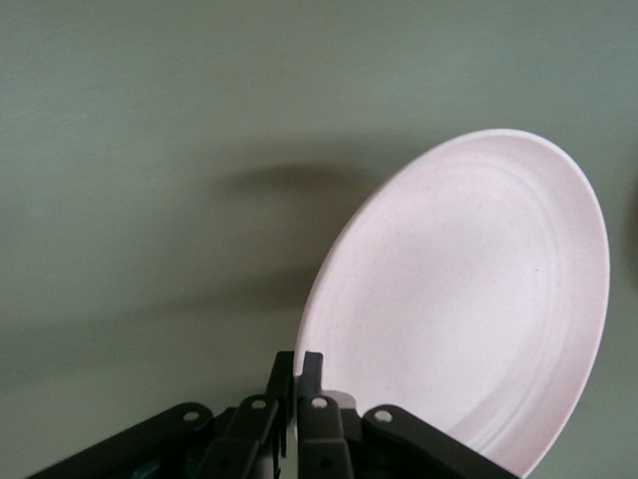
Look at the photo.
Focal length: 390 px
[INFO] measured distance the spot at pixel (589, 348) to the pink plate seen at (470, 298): 3 inches
